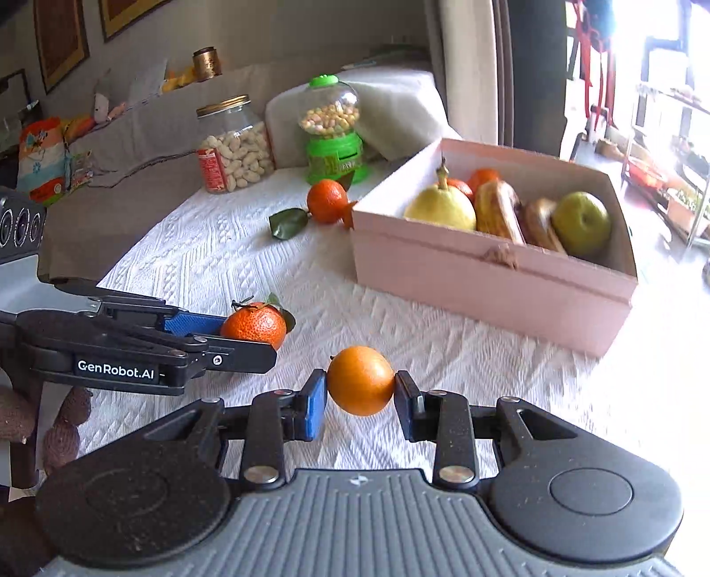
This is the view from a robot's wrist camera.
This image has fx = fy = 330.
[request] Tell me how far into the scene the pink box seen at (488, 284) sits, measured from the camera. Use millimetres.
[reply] It's 196 millimetres away.
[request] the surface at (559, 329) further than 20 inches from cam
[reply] no
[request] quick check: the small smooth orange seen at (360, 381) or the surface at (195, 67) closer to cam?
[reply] The small smooth orange seen at (360, 381).
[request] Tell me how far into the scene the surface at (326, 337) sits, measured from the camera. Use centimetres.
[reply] Looks like 22.6 centimetres.
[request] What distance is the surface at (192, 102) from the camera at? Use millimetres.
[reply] Around 1004 millimetres.
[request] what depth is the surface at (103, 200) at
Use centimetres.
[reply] Maybe 91.1 centimetres.
